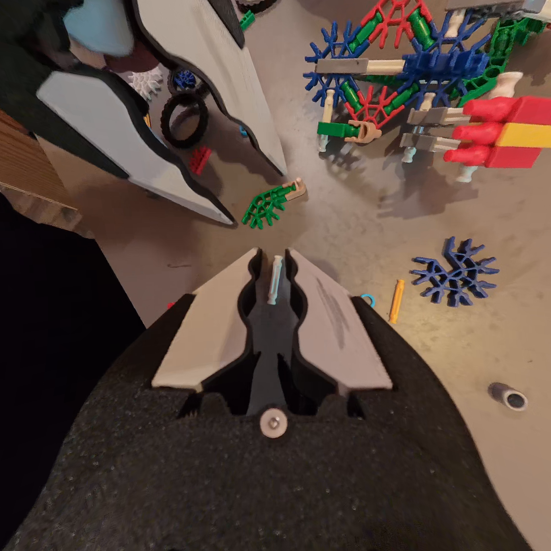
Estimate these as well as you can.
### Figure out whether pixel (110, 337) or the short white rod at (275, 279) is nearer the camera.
short white rod at (275, 279)

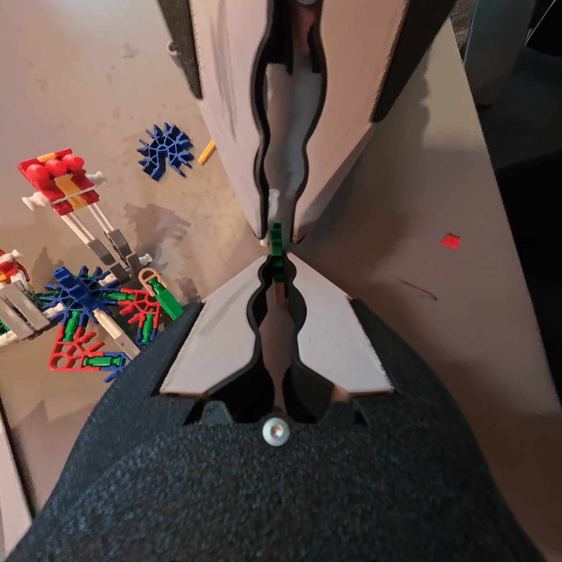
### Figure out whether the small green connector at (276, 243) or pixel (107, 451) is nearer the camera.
pixel (107, 451)

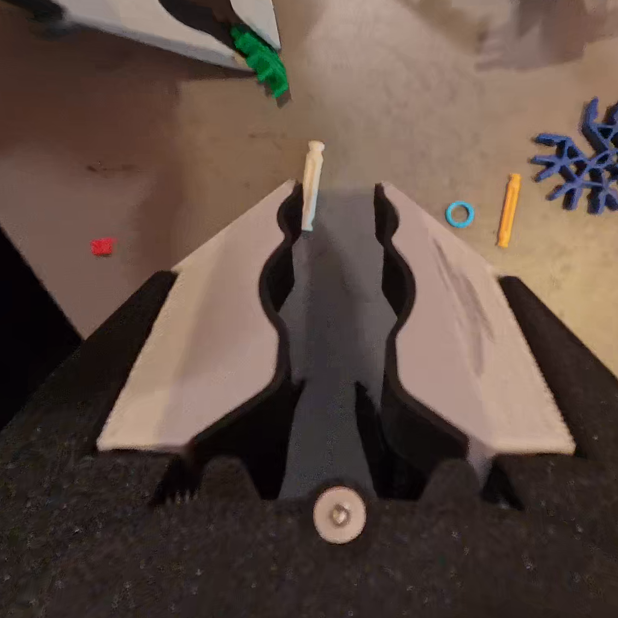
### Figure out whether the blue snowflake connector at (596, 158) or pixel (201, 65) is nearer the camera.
blue snowflake connector at (596, 158)

